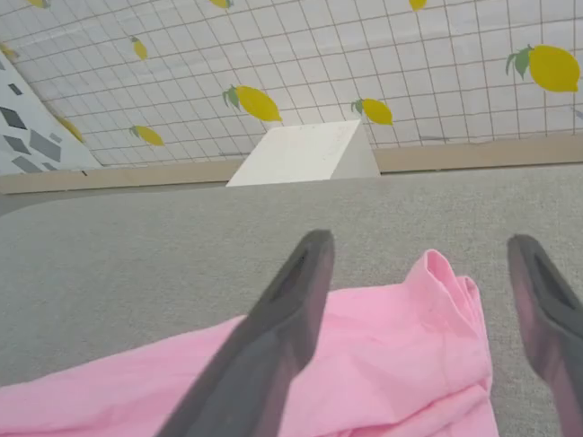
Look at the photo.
From where this photo was taken, how far away is the surface at (340, 310)?
1: 35 cm
2: 83 cm
3: 23 cm
4: 54 cm
Answer:
3
Work out how much farther the surface at (59, 106) lies from the camera than the surface at (169, 371) does.
1: 100 cm
2: 49 cm
Answer:
1
Depth of the surface at (357, 19) from the viewer?
1: 74 cm
2: 36 cm
3: 150 cm
Answer:
1
